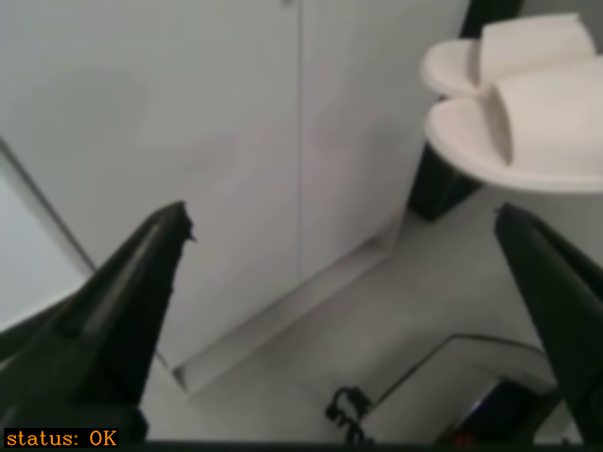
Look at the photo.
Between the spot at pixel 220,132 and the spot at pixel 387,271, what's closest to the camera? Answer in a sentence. Looking at the spot at pixel 220,132 and the spot at pixel 387,271, what sits nearer the lens is the spot at pixel 220,132.
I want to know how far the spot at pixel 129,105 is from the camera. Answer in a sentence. The spot at pixel 129,105 lies at roughly 0.261 m from the camera.
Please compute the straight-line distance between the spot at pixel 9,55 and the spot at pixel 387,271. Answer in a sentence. The straight-line distance between the spot at pixel 9,55 and the spot at pixel 387,271 is 0.767 m.
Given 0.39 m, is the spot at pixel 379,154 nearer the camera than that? nope
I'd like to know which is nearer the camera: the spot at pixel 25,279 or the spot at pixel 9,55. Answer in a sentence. Comparing how far the spot at pixel 25,279 and the spot at pixel 9,55 are from the camera, the nearer is the spot at pixel 9,55.
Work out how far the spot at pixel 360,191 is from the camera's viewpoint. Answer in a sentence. The distance between the lens and the spot at pixel 360,191 is 0.555 m.
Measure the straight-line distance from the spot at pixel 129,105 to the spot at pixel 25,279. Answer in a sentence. The straight-line distance between the spot at pixel 129,105 and the spot at pixel 25,279 is 0.457 m.
